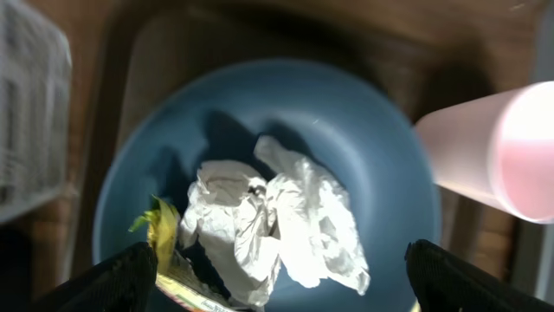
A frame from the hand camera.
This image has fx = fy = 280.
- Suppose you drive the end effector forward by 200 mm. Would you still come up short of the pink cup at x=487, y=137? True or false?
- false
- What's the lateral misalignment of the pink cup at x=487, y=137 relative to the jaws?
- 11.4 cm to the right
